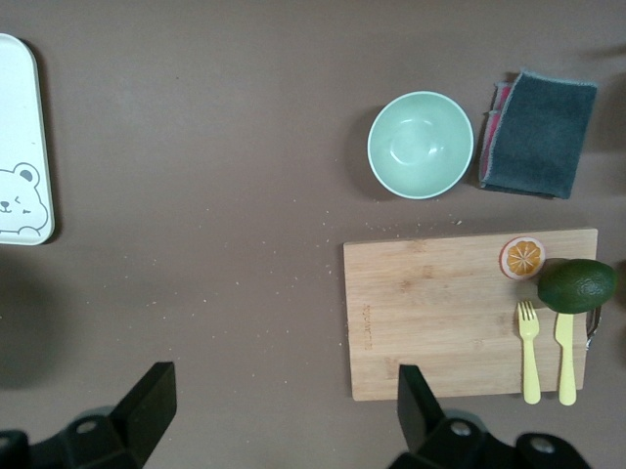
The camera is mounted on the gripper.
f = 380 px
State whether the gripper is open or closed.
Open
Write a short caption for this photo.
A green bowl, a folded cloth and a wooden cutting board holding an avocado, an orange slice and yellow cutlery sit on a crumb-strewn grey surface.
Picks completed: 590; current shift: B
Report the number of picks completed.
590 picks
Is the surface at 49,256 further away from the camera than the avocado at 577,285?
yep
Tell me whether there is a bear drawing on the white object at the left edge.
Yes, a bear is drawn on the white object.
